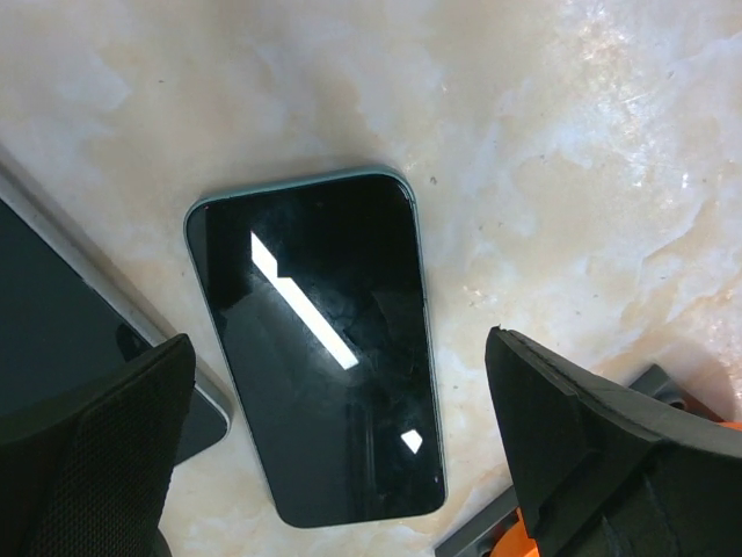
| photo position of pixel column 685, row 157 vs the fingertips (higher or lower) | higher |
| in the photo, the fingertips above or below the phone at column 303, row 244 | below |
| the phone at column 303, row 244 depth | 16 centimetres |
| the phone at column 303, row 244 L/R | left |
